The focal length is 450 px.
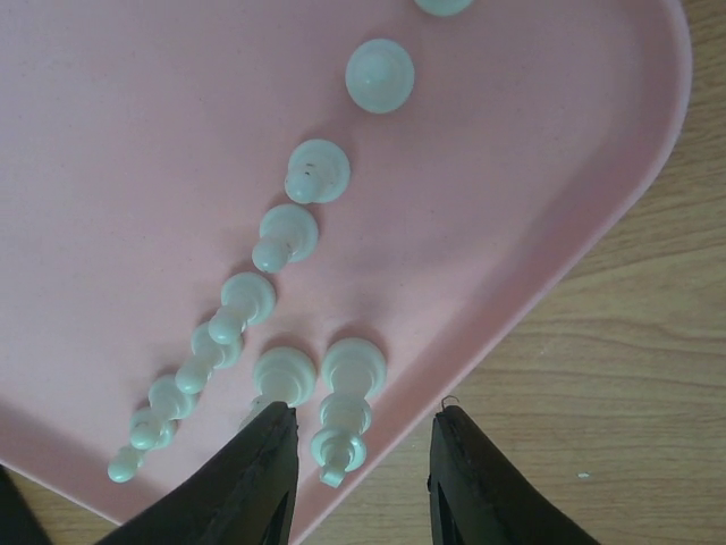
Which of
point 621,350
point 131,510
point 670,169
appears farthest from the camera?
point 131,510

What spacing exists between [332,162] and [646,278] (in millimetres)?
90

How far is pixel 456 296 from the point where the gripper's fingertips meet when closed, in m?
0.048

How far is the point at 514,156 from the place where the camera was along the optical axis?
0.109 meters

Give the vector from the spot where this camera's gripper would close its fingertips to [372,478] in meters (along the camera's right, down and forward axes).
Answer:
(0.002, 0.040, 0.063)

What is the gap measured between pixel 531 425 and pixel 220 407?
103 millimetres

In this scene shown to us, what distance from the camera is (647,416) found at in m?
0.137

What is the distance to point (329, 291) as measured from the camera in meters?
0.129

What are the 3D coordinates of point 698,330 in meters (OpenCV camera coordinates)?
(0.095, 0.017, 0.124)

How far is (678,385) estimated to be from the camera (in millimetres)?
132

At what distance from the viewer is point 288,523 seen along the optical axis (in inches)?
3.57

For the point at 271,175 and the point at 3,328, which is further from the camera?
the point at 3,328

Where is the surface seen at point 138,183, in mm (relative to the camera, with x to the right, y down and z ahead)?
(-62, -24, 122)

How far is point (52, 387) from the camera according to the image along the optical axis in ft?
0.507

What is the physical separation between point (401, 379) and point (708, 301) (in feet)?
0.290

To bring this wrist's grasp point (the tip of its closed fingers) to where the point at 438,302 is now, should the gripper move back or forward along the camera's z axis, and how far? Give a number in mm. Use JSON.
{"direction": "forward", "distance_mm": 32}

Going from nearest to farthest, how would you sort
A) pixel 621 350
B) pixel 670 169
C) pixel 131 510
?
pixel 670 169 → pixel 621 350 → pixel 131 510

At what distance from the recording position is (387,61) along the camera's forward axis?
10.0 centimetres

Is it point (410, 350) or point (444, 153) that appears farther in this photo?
point (410, 350)

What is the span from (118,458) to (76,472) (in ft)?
0.136

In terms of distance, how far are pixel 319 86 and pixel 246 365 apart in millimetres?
87

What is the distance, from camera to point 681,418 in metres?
0.136

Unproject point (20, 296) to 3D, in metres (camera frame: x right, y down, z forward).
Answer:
(-0.110, 0.008, 0.141)

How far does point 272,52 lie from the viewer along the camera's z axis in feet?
0.348

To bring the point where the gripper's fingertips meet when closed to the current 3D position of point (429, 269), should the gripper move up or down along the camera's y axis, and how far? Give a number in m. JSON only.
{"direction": "up", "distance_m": 0.034}

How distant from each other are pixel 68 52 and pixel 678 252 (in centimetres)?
16.6
